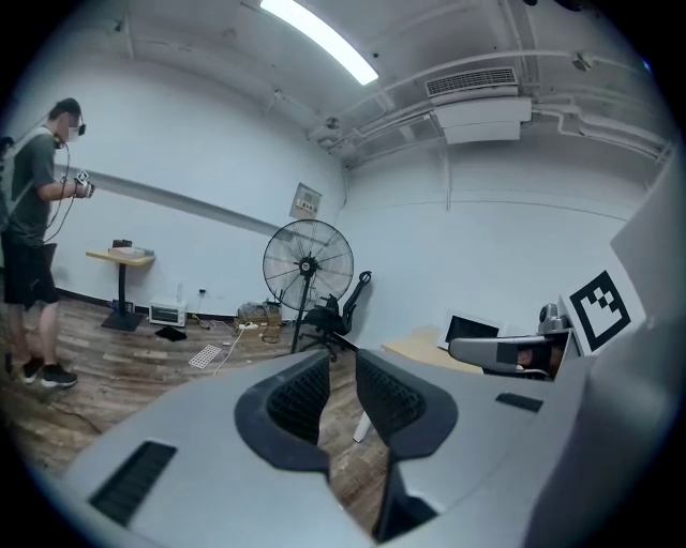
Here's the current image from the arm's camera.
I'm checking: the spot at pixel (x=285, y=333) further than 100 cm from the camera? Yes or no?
yes
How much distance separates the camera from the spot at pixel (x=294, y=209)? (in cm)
247.5 cm
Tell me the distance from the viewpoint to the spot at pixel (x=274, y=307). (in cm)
229.9 cm
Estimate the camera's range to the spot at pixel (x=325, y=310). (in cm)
187.4 cm
